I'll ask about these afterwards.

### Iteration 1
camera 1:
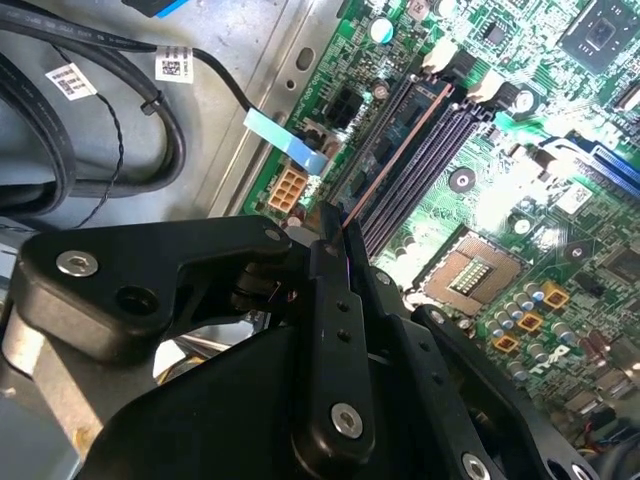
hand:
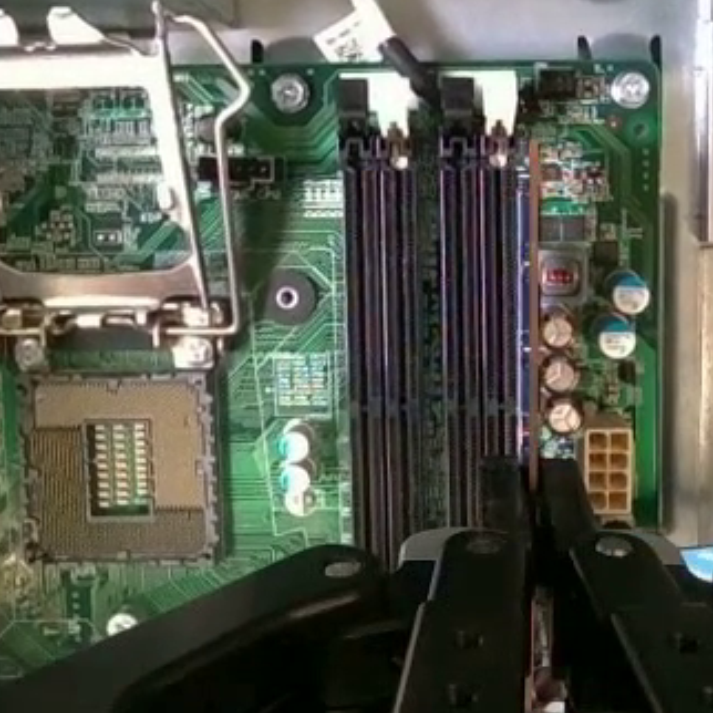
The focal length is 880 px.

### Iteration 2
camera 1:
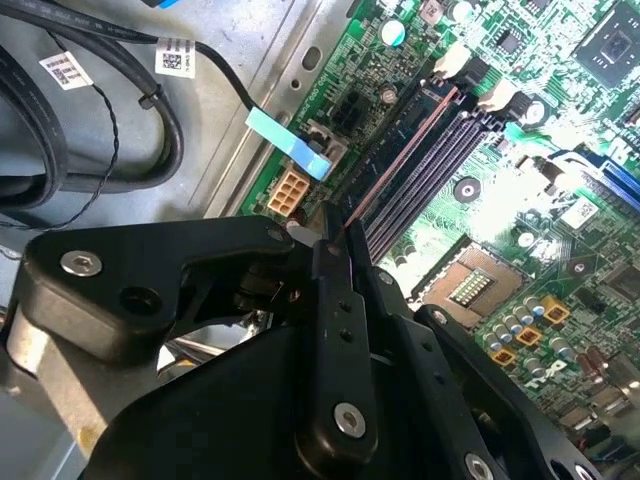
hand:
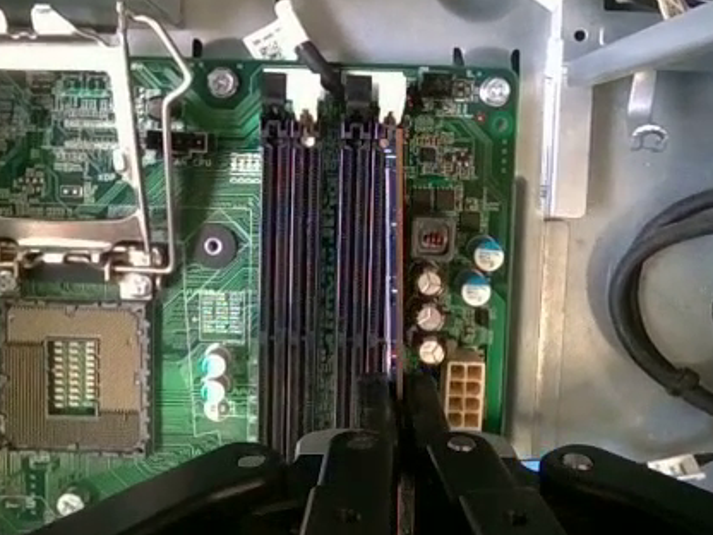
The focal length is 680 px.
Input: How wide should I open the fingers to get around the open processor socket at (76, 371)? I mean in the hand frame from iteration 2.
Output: Approximately 4 cm.
